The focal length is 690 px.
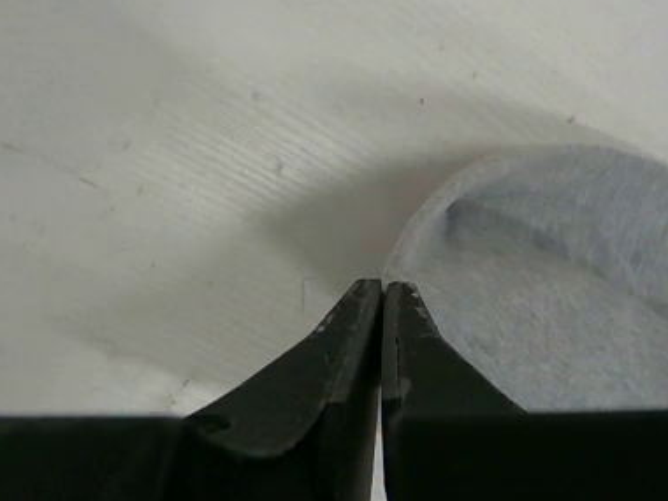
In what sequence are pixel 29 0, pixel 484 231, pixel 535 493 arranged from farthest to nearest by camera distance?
1. pixel 484 231
2. pixel 29 0
3. pixel 535 493

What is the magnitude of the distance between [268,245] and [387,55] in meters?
0.086

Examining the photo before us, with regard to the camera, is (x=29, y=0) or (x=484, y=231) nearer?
(x=29, y=0)

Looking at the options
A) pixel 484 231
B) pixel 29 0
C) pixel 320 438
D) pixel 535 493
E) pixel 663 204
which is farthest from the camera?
pixel 663 204

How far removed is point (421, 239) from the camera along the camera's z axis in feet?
0.836

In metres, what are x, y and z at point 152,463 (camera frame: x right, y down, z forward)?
(-0.008, 0.010, 0.034)

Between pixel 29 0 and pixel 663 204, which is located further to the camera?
pixel 663 204

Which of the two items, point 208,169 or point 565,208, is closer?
point 208,169

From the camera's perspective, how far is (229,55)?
23.4 cm

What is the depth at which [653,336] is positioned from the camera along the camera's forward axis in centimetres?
30.6

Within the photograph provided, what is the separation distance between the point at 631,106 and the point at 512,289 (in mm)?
116

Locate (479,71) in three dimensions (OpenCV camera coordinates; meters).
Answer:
(0.060, -0.074, 0.277)

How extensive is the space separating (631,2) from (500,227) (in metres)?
0.137

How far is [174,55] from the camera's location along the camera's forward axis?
8.94 inches

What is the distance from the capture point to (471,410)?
3.05 inches

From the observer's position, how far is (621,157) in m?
0.295

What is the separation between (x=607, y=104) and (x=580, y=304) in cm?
9.6

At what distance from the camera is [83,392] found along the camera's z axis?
220 millimetres

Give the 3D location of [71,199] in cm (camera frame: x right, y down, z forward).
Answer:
(-7.9, -1.6, 21.6)

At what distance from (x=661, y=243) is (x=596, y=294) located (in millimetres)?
49

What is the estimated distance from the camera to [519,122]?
28.6 cm

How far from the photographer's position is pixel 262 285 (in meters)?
0.242

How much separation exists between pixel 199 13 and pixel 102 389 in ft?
0.410
